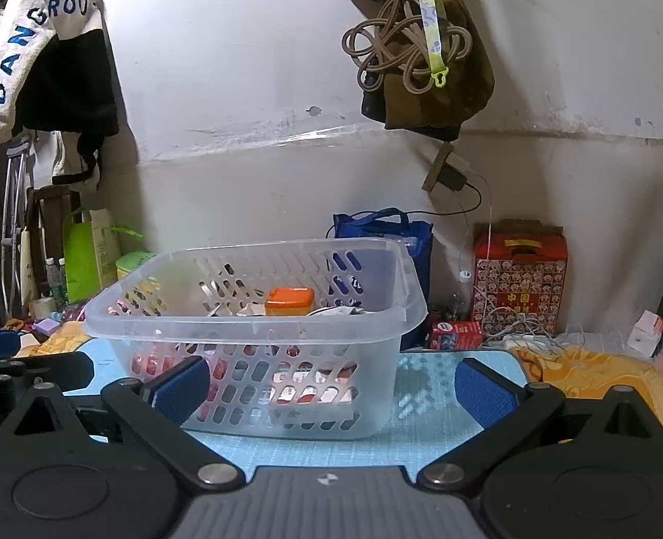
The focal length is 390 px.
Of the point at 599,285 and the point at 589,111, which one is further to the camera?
the point at 599,285

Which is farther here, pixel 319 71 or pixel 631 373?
pixel 319 71

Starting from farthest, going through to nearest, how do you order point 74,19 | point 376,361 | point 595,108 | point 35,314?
point 35,314
point 74,19
point 595,108
point 376,361

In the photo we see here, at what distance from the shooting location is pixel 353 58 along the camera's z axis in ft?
2.451

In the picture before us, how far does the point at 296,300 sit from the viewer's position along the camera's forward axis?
376 millimetres

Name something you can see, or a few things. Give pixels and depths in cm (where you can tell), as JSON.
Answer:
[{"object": "red printed carton", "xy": [519, 275], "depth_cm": 93.8}, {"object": "blue bag", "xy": [380, 234]}]

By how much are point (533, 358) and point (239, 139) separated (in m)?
0.973

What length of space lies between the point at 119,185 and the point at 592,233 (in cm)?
151.4

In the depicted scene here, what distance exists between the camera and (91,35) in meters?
0.932

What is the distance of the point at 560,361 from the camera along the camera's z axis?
0.769 metres

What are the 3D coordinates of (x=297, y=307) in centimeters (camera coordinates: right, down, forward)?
(-3.2, 3.7, 37.1)

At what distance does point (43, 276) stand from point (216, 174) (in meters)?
0.975

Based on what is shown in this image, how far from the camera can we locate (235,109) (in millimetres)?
1020

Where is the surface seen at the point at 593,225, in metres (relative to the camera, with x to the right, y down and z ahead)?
(0.728, -0.122, 0.887)

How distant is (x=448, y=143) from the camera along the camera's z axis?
0.895 m

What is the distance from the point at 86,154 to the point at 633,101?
1653 millimetres

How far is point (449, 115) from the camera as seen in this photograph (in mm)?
715

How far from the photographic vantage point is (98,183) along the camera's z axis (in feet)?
3.878
